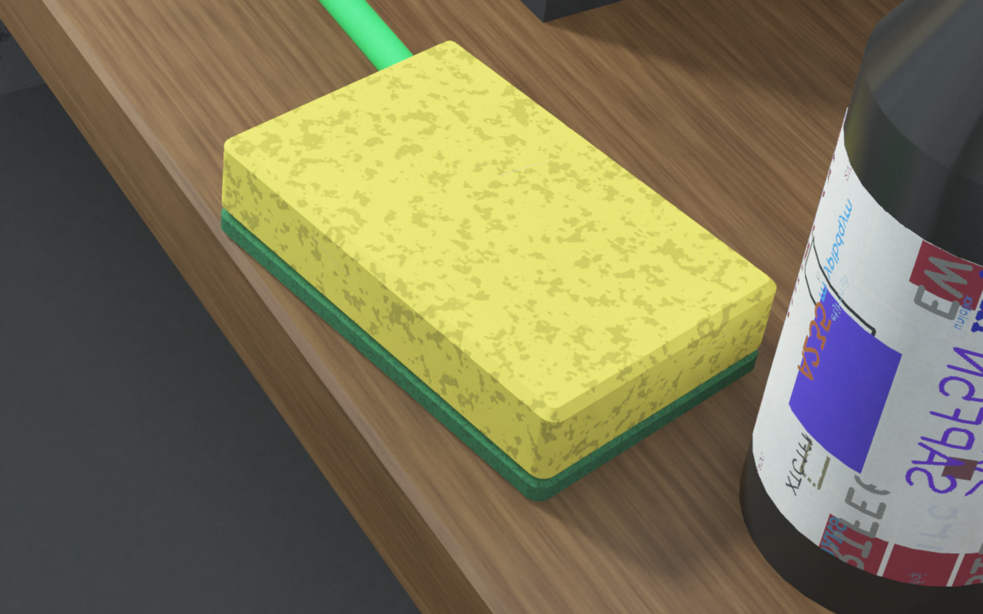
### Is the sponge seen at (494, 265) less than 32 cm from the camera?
no

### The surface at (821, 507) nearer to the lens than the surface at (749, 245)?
yes

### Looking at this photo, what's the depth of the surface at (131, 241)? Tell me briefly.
The range from the camera to the surface at (131, 241) is 169.4 cm.

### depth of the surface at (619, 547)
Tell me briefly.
Seen from the camera, the surface at (619, 547) lies at a depth of 44.0 cm.

